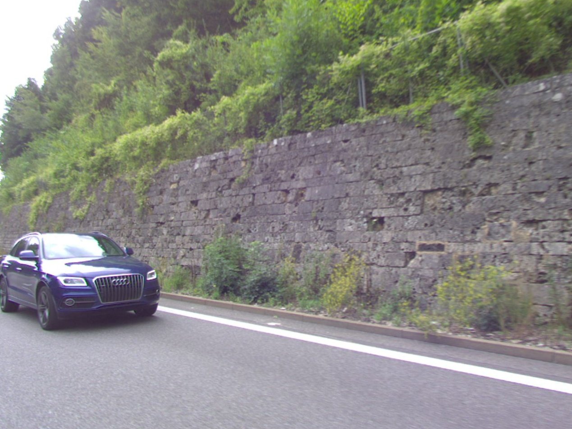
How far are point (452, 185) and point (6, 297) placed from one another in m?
9.25

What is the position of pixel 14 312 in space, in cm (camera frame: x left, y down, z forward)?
(527, 186, 900)

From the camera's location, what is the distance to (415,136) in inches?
327

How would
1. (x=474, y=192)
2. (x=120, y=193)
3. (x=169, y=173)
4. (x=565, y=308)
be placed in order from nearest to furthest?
(x=565, y=308), (x=474, y=192), (x=169, y=173), (x=120, y=193)

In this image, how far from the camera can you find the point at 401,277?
768 cm

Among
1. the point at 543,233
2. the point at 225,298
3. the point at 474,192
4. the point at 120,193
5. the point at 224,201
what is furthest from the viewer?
the point at 120,193

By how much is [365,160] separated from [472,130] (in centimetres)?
216

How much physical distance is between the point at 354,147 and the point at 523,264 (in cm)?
432

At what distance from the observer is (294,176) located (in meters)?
10.5

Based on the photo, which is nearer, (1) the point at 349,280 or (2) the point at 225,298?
(1) the point at 349,280

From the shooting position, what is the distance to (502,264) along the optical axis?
6576mm

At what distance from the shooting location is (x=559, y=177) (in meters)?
6.38

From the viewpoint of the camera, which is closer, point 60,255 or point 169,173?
point 60,255

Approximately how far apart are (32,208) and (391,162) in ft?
80.7

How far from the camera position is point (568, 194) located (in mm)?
6187

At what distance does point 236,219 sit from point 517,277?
7335 mm

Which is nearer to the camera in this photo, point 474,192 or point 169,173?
point 474,192

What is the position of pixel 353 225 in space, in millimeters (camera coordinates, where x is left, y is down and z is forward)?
(-1332, 207, 8814)

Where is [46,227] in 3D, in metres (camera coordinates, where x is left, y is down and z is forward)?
(12.36, 0.70, 23.96)

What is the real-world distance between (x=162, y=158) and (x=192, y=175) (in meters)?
2.84

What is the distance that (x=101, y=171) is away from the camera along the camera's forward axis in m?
20.4

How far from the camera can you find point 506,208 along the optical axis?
6.78 m

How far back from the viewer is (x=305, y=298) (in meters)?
8.99
